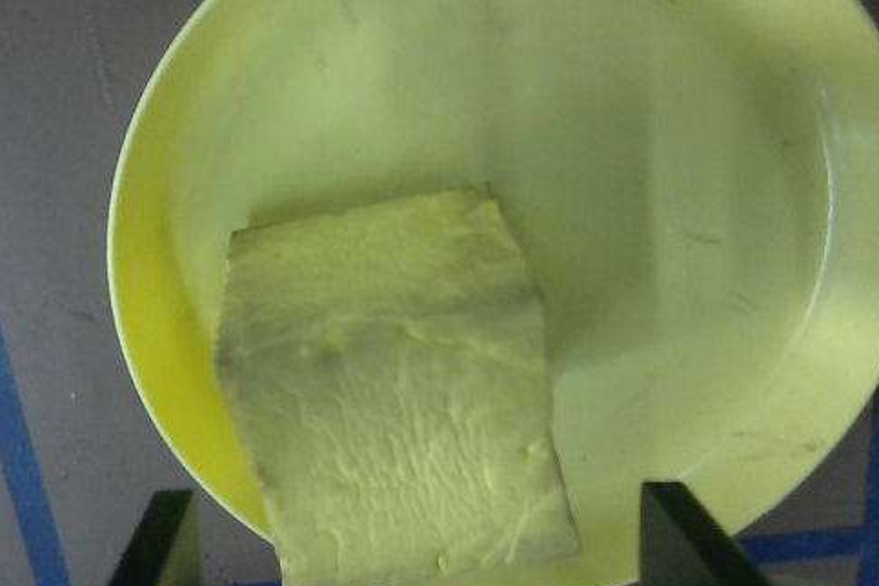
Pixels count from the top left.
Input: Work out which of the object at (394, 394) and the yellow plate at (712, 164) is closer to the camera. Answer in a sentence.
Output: Between the object at (394, 394) and the yellow plate at (712, 164), the one more in the foreground is the object at (394, 394).
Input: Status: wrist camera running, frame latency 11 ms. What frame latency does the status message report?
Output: The reported frame latency is 11 ms.
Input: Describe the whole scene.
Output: A round yellow plate sits on a dark grey surface marked with strips of blue tape. A pale, wrinkled, roughly square item lies on the plate, reaching over its lower edge in the view. Two dark gripper fingers show at the bottom of the picture.
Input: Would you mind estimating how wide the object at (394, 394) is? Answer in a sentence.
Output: The real-world width of the object at (394, 394) is close to 6.0 cm.
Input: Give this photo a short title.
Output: Wrinkled square on a yellow plate
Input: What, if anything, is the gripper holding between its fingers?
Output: Nothing that can be clearly seen
